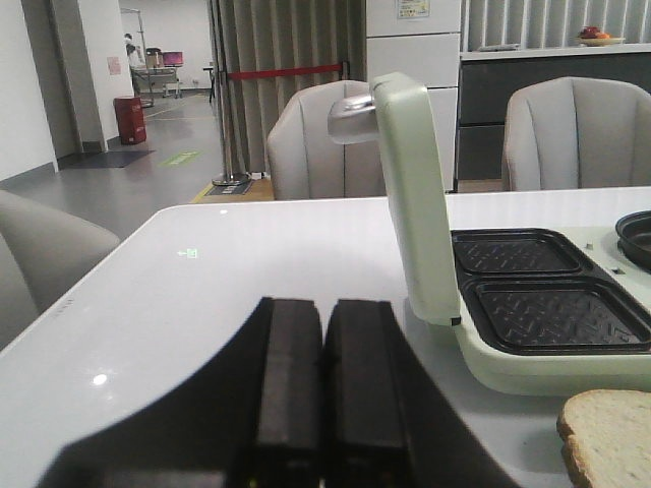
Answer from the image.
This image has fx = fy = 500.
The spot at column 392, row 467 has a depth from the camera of seventy millimetres.
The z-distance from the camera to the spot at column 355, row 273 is six hundred twenty-five millimetres.
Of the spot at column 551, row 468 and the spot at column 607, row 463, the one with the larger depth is the spot at column 551, row 468.
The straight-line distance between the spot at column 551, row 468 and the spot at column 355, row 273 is three hundred twenty-nine millimetres.
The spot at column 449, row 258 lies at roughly three hundred twenty-eight millimetres from the camera.
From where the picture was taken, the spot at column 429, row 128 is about three hundred six millimetres away.
